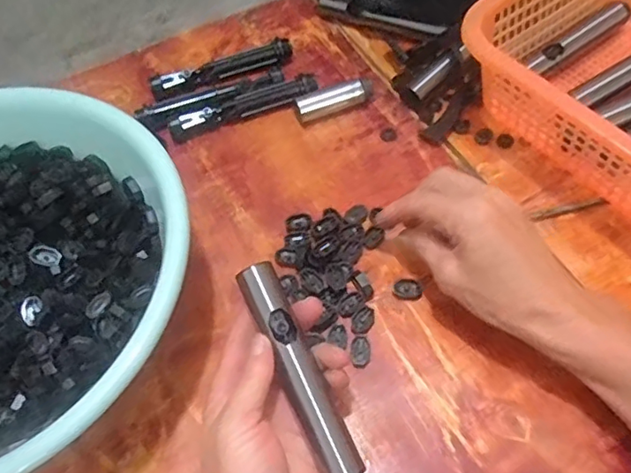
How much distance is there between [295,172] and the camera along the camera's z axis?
0.495 meters

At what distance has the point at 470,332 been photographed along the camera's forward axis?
0.411 meters

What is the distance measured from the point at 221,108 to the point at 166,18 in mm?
134

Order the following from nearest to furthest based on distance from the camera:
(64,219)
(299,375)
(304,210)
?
1. (299,375)
2. (64,219)
3. (304,210)

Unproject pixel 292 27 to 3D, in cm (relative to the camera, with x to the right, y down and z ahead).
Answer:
(-2.4, -22.1, 59.4)

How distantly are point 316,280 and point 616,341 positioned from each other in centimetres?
19.9

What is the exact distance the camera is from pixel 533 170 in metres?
0.492

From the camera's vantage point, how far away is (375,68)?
55.8cm

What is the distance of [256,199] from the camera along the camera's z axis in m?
0.477

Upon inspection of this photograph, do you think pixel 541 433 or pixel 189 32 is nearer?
pixel 541 433

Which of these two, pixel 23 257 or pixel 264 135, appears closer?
pixel 23 257

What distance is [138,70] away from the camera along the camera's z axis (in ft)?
1.855

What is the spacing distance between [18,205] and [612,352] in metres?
0.426

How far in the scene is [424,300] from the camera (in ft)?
1.393

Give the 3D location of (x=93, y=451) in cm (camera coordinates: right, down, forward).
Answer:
(-14.7, 14.2, 36.6)

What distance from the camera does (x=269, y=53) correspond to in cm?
55.1

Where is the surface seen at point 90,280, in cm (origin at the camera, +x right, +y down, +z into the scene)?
(-16.8, 3.3, 41.5)

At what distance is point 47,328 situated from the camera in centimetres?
40.5

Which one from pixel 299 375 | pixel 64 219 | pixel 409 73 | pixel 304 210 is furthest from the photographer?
pixel 409 73

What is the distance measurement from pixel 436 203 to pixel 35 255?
295mm

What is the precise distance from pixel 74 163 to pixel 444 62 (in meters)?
0.339

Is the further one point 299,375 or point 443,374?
point 443,374

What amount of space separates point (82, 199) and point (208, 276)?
115 mm
